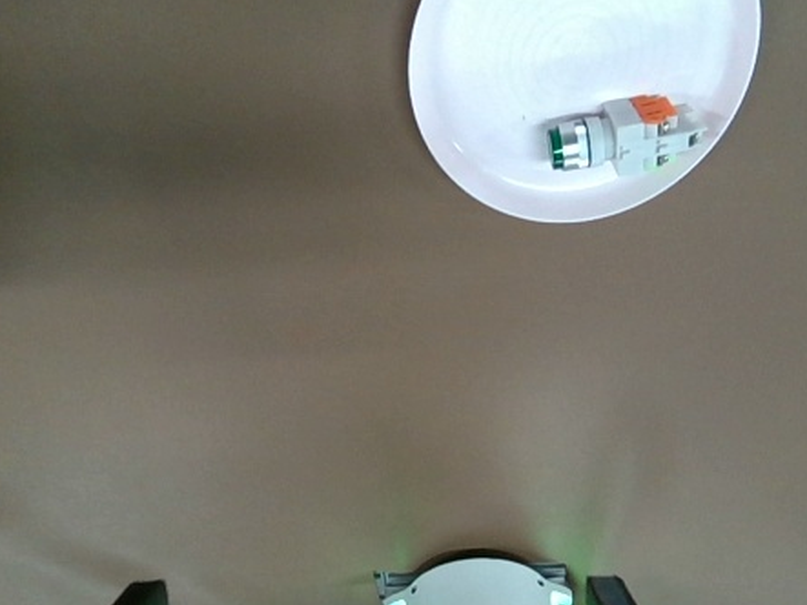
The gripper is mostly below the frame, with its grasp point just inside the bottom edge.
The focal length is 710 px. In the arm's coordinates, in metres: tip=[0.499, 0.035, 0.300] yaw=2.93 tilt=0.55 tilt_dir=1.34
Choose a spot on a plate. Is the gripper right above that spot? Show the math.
Plate: pixel (572, 2)
Going straight down, the gripper lands at: (405, 110)
Gap right in the image ≈ 0.089 m
Gap up in the image ≈ 0.058 m
Image right, in the arm's axes = (cos(yaw), sin(yaw)) = (cos(2.93), sin(2.93)) = (-0.978, 0.210)
Image up, in the arm's axes = (-sin(yaw), cos(yaw)) = (-0.210, -0.978)
Move = gap right × image right + gap up × image up = 0.089 × (-0.978, 0.210) + 0.058 × (-0.210, -0.978) = (-0.099, -0.038) m
Target = tip + move = (0.499, 0.035) + (-0.099, -0.038) = (0.400, -0.003) m
Length of the move = √((-0.099)² + (-0.038)²) = 0.106 m
Lined up (within 0.02 m)? 0.106 ≥ 0.02, so no
